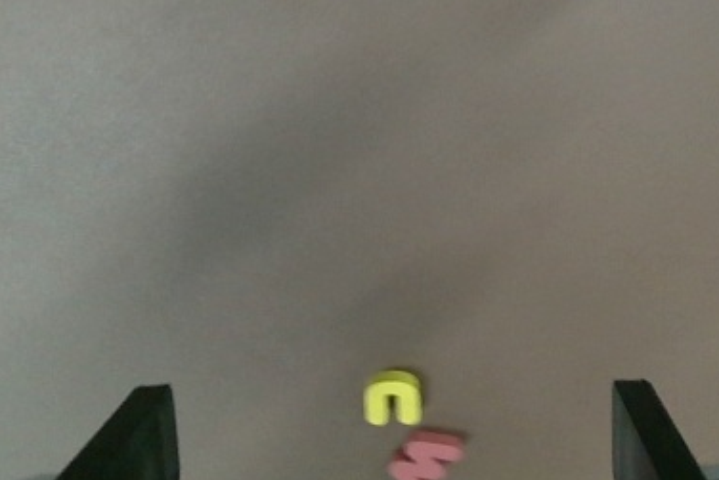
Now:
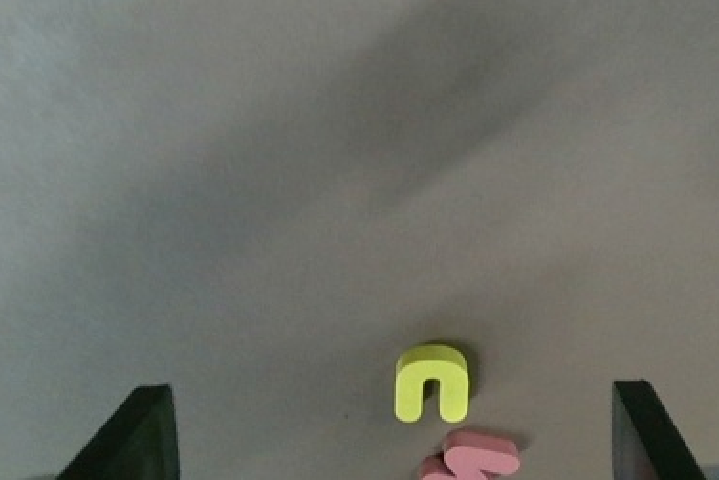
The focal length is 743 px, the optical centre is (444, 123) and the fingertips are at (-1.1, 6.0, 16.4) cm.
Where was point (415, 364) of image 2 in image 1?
[379, 383]
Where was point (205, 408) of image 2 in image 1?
[206, 403]
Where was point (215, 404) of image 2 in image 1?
[215, 399]
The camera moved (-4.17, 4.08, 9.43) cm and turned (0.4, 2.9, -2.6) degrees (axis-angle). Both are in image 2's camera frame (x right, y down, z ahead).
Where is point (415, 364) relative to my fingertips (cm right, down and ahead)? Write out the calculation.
Match in image 1: (379, 383)
Lens distortion: small
With the camera's turn undone = (379, 383) rotated by (-0.4, -2.9, 2.6) degrees = (329, 386)
Disparity in x = 329 - 415 = -86 px
Pixels from centre = 329 - 444 = -115 px
Depth = (focal length * move right - pixels from centre * move ahead) / disparity = (743 * (-4.17) - (-115) * 9.43) / (-86) = (-3098.31 - (-1084.45)) / (-86) = -2013.86 / (-86) = 23.4 cm
Right of the camera = (x - centre x) * depth / focal length = (415 - 444) * 23.4 / 743 = -0.9 cm
Down from the camera = (y - centre y) * depth / focal length = (364 - 123) * 23.4 / 743 = 7.6 cm
Offset = (right, down, depth) - fingertips = (-0.9, 7.6, 23.4) - (-1.1, 6.0, 16.4) = (0.2, 1.6, 7.0) cm
Between the fingers? no
